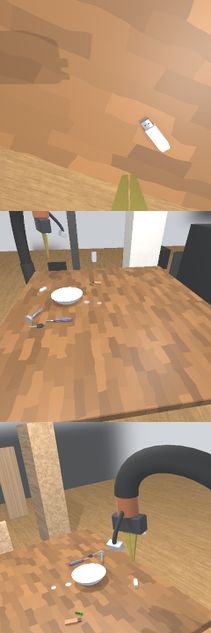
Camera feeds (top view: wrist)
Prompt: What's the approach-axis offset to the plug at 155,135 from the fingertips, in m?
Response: 0.140 m.

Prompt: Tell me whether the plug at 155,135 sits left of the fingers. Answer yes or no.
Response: No.

